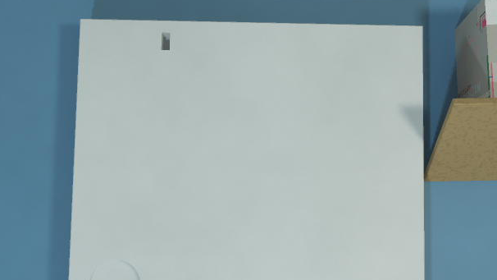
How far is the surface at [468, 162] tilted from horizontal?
About 65°.
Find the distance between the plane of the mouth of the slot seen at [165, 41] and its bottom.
About 0.9 cm.
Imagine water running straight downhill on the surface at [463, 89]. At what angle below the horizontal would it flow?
About 90°.
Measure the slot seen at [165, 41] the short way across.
About 0.5 cm.
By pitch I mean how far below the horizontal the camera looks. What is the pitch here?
About 79°.
